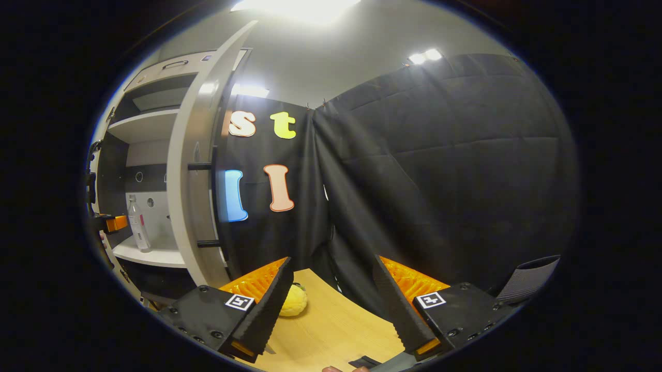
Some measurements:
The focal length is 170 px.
| camera proximity the yellow ball at [293, 301] vs the point at [374, 92] | The yellow ball at [293, 301] |
| camera proximity the point at [355, 116] vs the point at [242, 225] | The point at [242, 225] |
| camera proximity the point at [335, 283] vs the point at [257, 234] | The point at [257, 234] |
| camera proximity the point at [244, 126] vs the point at [311, 269] | The point at [244, 126] |
| the yellow ball at [293, 301] to the point at [257, 234] straight line | 48.1 cm |
| estimated 3D distance, the point at [335, 283] to the point at [244, 126] | 141.7 cm |
